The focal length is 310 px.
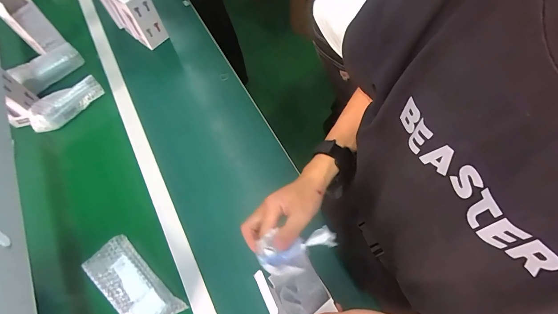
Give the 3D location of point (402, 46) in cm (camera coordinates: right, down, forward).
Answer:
(11.6, -10.5, 28.8)

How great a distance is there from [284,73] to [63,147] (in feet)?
4.62

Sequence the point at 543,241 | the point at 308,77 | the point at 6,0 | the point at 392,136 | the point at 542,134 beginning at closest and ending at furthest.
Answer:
the point at 542,134 < the point at 543,241 < the point at 392,136 < the point at 6,0 < the point at 308,77

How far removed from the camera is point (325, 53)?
865 millimetres

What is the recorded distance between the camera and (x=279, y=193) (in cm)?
40.5

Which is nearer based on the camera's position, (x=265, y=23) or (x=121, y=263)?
(x=121, y=263)

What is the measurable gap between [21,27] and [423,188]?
1.11m

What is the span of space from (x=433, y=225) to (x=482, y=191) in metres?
0.07

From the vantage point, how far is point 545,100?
19.2cm

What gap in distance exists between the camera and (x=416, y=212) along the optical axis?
31.9 cm

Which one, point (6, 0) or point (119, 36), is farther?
point (119, 36)

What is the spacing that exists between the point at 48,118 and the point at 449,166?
0.92 meters

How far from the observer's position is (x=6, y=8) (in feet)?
2.64

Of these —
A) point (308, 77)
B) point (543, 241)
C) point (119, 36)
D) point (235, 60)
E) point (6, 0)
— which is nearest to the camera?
point (543, 241)

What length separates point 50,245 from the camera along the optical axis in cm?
76.3

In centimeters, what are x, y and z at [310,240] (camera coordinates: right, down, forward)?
(3.8, 10.2, 37.2)

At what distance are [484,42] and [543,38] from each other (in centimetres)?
3.4

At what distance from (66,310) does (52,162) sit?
0.39m

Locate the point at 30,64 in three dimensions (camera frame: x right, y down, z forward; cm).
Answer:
(-69.4, -25.8, 85.2)

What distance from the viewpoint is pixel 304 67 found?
2.05 m

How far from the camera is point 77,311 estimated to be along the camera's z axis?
739mm

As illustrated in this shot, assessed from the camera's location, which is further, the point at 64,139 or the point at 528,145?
the point at 64,139

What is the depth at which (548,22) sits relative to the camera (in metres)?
0.18
